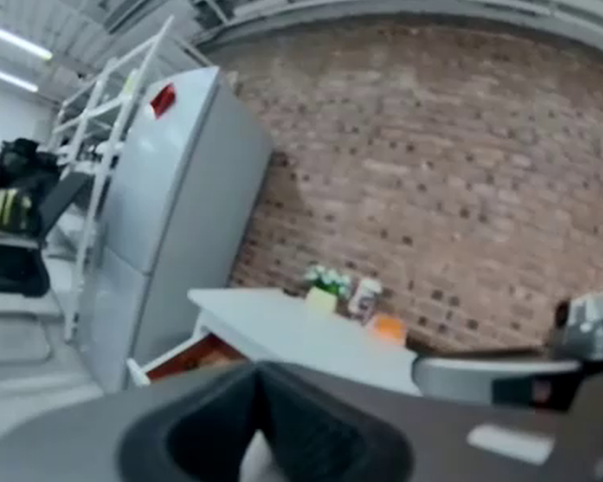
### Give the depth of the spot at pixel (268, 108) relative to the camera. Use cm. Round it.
It's 140 centimetres away.

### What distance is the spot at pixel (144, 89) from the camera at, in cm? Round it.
Around 107 centimetres.

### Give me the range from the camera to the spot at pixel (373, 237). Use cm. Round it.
That's 106 centimetres.

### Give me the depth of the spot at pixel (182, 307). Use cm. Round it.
Close to 98 centimetres.

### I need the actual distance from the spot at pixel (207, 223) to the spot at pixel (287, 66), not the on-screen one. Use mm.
Close to 1192 millimetres.

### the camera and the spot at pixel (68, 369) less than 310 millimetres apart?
no

